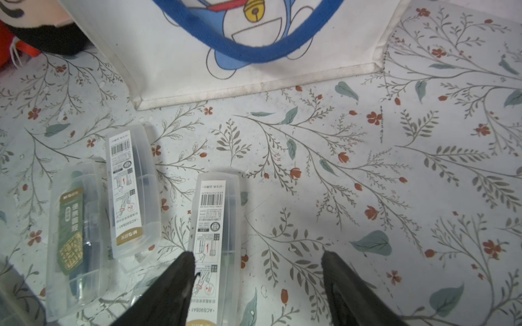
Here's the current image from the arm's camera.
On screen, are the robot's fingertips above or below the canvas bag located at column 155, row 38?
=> below
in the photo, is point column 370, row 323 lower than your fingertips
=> yes
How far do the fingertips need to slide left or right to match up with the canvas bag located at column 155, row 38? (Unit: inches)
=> 3.9 to the left
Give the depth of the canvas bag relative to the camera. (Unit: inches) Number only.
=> 6.7
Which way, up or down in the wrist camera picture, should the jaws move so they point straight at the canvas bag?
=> up
